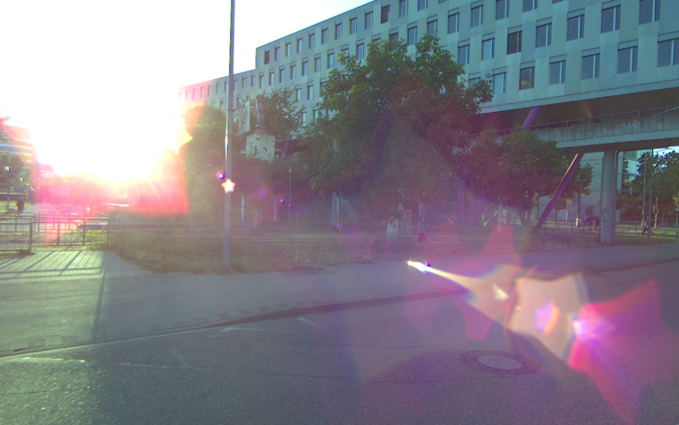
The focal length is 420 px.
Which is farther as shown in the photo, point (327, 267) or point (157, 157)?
point (157, 157)

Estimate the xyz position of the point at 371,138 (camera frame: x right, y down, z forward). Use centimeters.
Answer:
(117, -262, 1540)

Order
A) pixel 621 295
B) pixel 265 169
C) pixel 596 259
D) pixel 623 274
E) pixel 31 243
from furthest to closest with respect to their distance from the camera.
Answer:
1. pixel 265 169
2. pixel 596 259
3. pixel 31 243
4. pixel 623 274
5. pixel 621 295

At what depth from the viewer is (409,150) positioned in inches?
563

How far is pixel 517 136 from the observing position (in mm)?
21298

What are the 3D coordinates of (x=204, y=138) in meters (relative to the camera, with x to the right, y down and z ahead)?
(-17.47, -9.20, 53.14)

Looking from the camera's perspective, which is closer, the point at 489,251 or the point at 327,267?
the point at 327,267

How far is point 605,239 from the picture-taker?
24991 millimetres

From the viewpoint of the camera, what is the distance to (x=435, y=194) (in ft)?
50.3

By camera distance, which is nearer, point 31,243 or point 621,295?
point 621,295

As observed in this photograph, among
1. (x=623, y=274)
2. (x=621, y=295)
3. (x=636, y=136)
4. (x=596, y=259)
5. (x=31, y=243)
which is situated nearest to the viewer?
(x=621, y=295)

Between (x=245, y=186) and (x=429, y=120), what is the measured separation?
17238 mm

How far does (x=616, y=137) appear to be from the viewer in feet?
83.7

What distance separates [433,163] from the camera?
15.2m

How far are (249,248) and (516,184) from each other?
46.1ft

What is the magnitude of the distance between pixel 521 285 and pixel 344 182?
680 cm

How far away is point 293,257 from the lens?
1098 centimetres

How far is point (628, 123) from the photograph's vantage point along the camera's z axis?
81.1 feet

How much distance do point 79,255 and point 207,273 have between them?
4.08m

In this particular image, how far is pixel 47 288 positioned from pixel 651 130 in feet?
94.5

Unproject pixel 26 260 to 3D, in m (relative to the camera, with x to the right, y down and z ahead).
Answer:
(-6.91, 1.01, 8.92)

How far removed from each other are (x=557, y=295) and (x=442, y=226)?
86.7ft

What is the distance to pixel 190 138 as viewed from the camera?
53.1 meters
